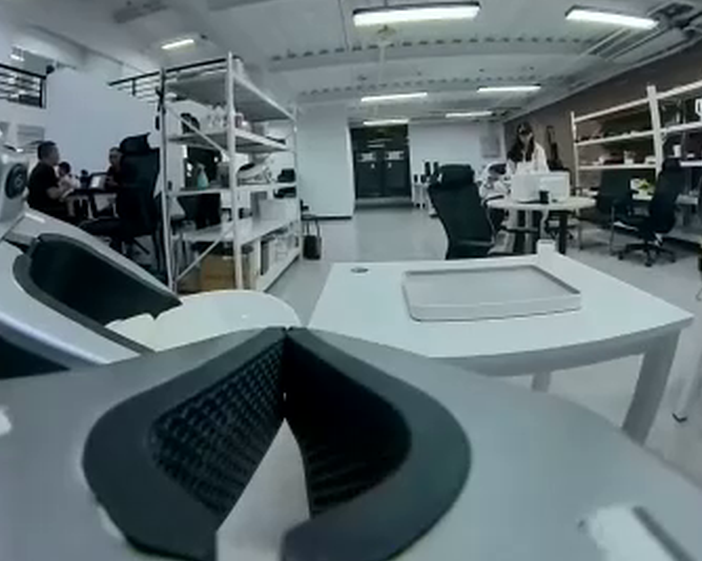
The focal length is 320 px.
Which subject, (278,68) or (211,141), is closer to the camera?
(211,141)

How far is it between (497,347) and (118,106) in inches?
258.40

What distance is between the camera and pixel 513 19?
255.8 cm

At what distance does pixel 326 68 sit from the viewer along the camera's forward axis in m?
3.34

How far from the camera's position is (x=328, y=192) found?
4570 millimetres

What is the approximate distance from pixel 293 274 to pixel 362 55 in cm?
273.0

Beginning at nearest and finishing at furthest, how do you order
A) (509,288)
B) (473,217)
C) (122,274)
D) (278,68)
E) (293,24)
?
1. (122,274)
2. (509,288)
3. (473,217)
4. (293,24)
5. (278,68)

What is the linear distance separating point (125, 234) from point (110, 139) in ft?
14.48

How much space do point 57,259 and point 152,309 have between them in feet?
0.18

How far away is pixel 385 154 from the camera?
481.2cm

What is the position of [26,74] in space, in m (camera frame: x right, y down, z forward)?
(-6.018, -3.413, 3.156)

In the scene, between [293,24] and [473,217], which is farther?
[293,24]

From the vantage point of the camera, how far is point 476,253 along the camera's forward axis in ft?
5.56

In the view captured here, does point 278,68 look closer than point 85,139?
Yes

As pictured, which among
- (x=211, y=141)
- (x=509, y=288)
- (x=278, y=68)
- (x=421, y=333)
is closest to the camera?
(x=421, y=333)

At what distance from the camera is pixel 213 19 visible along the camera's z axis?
186.5 centimetres

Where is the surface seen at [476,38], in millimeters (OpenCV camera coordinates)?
(1665, -2788, 3072)

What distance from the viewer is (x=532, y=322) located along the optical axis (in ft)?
1.79

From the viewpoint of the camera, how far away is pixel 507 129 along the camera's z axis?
186.45 inches

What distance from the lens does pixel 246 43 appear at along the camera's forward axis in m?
2.57

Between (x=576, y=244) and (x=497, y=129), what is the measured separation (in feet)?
7.99

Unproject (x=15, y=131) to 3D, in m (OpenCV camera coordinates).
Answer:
(-6.131, -2.304, 3.428)

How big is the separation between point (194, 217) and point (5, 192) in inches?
115.95
